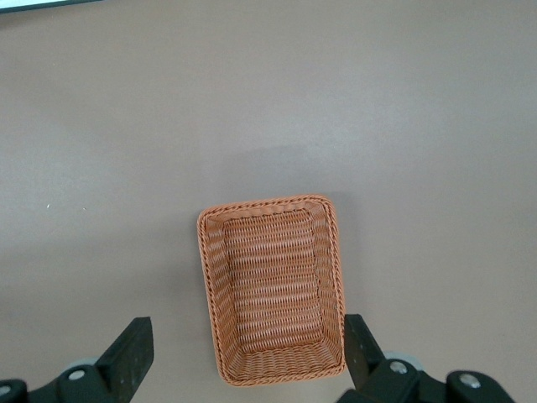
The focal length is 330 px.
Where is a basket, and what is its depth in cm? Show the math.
Pixel: (269, 252)
Opposite edges: (264, 199), (285, 381)
Apparent span = √((285 - 264)² + (381 - 199)²) = 183 px
Real span ≈ 34.0 cm
Distance = focal length · real span / apparent span = 330 · 34.0 / 183 = 61.3 cm
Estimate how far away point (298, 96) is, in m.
0.606
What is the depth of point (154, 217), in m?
0.633
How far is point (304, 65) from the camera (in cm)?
59.9
